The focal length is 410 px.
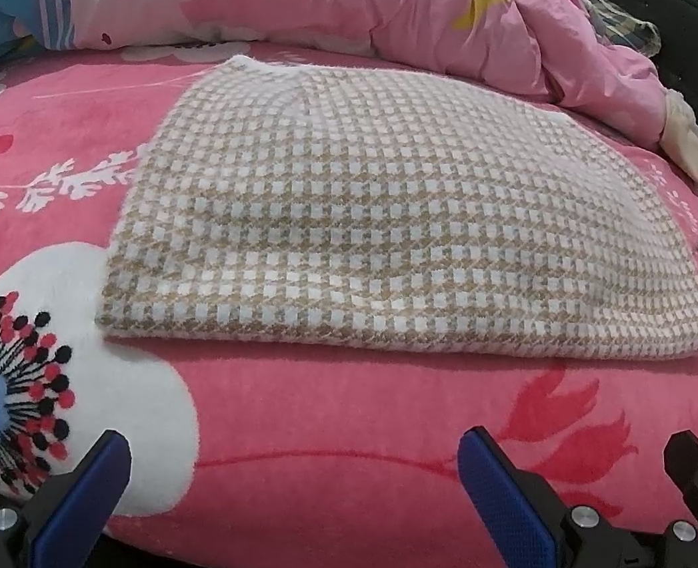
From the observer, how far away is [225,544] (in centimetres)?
17.3

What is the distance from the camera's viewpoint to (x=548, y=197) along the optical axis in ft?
0.80

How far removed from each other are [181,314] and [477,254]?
0.529 feet

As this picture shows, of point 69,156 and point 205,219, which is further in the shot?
point 69,156

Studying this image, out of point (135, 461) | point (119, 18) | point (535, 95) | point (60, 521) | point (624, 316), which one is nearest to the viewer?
point (60, 521)

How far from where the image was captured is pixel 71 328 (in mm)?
188

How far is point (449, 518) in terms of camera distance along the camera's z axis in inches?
7.06

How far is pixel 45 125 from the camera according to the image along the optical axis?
315 mm

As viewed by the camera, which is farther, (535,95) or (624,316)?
(535,95)

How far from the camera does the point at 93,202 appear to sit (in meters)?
0.25

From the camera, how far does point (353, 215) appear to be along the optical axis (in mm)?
228

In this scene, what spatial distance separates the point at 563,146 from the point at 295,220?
256 mm

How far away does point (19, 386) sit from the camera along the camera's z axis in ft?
0.54

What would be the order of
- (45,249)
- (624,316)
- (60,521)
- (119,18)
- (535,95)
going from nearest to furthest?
(60,521) → (45,249) → (624,316) → (119,18) → (535,95)

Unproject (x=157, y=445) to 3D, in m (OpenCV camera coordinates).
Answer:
(-0.092, 0.078, 0.171)

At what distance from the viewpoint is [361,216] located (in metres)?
0.23

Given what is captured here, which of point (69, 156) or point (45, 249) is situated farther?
point (69, 156)

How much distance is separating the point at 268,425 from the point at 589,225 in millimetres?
242

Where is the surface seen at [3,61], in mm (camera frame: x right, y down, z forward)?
(-610, -441, 468)

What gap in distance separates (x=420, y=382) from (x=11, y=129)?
471mm

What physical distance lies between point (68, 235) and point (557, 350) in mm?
324

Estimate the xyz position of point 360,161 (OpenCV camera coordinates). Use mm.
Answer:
(8, -73, 236)

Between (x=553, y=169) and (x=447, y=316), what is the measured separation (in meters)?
0.14
